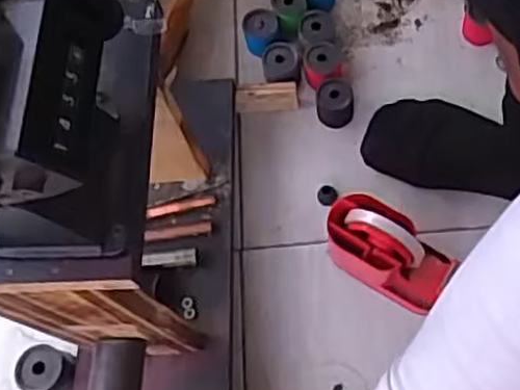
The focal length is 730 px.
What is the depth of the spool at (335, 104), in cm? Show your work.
Opposite edges: (335, 78), (335, 129)
True span ~ 6.2 cm
Apparent span = 129 - 78 = 51 px
Distance = focal length * true span / apparent span = 730 * 6.2 / 51 = 88.7 cm
